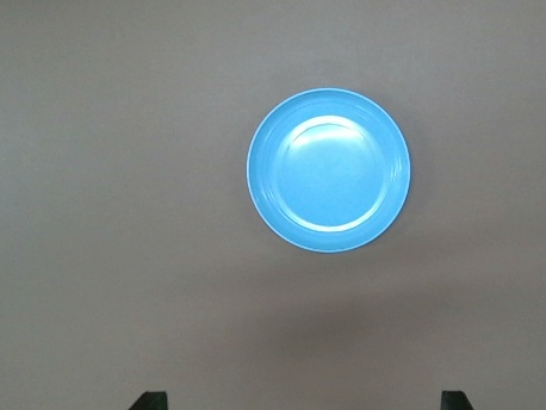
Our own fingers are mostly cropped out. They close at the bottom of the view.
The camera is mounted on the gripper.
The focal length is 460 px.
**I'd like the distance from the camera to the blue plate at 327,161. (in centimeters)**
Roughly 57.2 centimeters.

